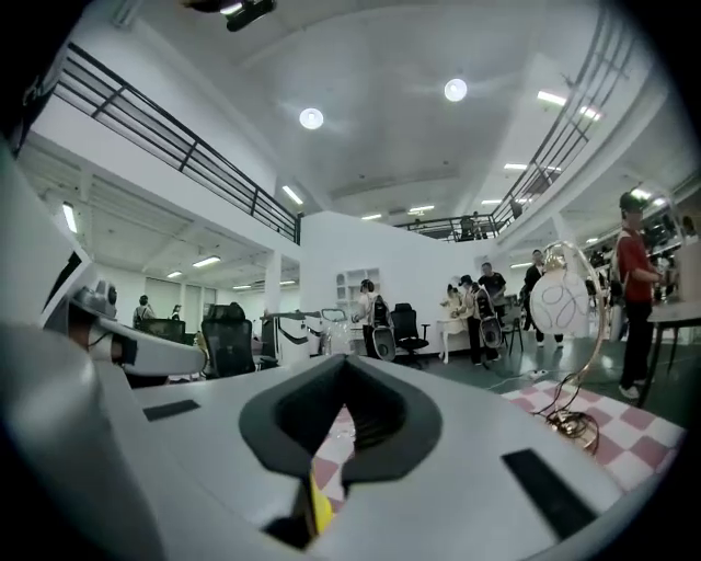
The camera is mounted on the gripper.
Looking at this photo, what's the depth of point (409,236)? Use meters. Roughly 3.42 meters from the viewpoint.
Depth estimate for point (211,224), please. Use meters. Depth: 2.06 meters.
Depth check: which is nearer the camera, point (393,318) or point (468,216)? Point (393,318).
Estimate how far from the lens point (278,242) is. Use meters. Looks like 3.42 meters.
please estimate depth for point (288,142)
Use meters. 3.69 meters from the camera.
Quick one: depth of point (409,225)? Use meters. Estimated at 5.09 meters.
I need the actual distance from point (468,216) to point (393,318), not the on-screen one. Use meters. My estimate is 4.37 meters.
